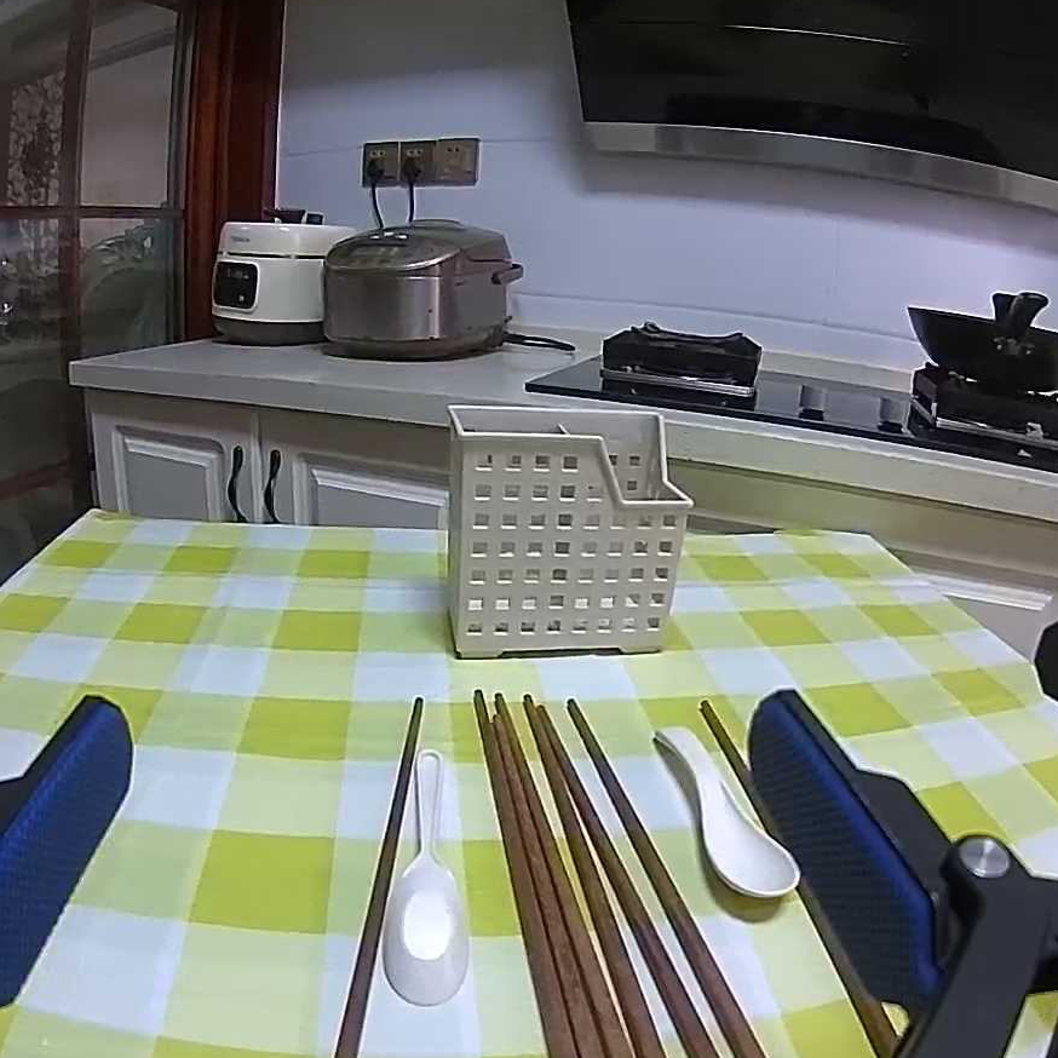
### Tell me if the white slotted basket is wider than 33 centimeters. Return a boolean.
False

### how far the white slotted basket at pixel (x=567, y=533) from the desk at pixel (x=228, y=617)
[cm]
Roughly 24.5 centimeters.

